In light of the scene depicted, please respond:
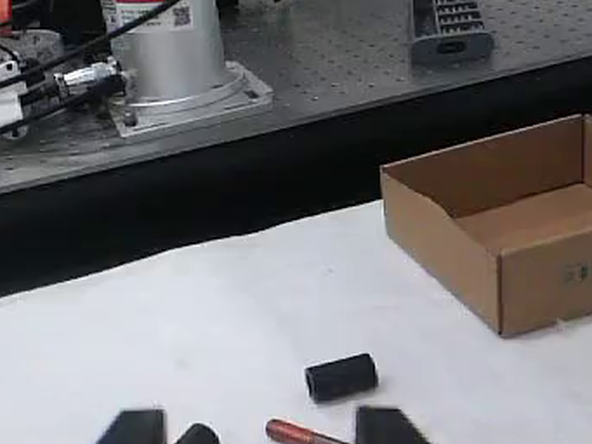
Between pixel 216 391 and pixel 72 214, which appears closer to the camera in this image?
pixel 216 391

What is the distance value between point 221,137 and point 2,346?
0.723 ft

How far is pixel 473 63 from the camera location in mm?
716

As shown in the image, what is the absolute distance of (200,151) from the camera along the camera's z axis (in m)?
0.612

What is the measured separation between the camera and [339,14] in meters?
0.980

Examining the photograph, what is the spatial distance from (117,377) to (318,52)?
463 mm

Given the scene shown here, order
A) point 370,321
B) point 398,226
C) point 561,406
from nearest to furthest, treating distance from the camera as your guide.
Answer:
point 561,406 → point 370,321 → point 398,226

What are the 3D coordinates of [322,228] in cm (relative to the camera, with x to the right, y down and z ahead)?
(1.8, 0.4, 58.4)

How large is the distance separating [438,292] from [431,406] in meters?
0.103

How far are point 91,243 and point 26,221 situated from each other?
0.155 ft

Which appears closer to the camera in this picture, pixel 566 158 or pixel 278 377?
pixel 278 377

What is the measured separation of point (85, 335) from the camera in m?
0.486

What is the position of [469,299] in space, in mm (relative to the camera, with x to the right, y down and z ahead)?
(91, 41, 458)

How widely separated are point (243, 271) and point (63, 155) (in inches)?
7.05

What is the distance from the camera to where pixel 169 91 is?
0.669 metres

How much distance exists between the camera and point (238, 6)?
1132 millimetres

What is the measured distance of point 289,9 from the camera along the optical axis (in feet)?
3.439

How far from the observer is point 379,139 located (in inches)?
25.71

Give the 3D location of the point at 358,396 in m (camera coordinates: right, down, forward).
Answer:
(0.029, 0.082, 0.401)

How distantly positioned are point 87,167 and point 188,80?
123mm

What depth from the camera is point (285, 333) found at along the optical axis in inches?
18.18

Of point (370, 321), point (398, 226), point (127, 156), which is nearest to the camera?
point (370, 321)

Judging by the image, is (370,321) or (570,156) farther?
(570,156)
